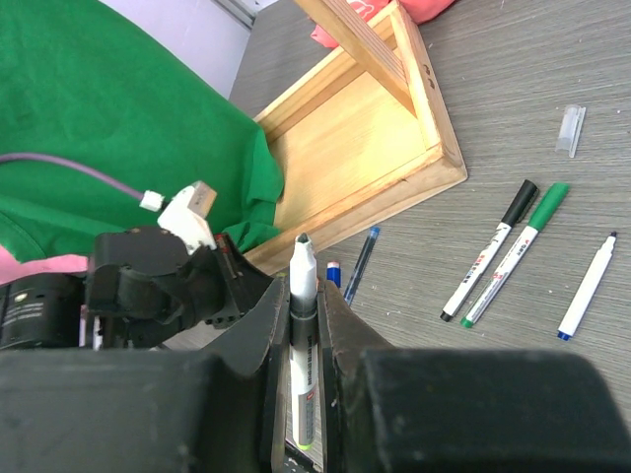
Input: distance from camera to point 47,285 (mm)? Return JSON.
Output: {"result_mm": 312}
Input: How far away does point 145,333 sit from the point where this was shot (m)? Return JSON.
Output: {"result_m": 0.329}
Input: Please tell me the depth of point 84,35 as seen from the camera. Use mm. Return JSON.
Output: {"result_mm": 394}
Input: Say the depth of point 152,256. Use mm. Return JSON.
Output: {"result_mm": 294}
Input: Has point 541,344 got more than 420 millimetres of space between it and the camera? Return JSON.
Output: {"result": false}
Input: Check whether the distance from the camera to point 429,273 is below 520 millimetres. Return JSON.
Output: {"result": true}
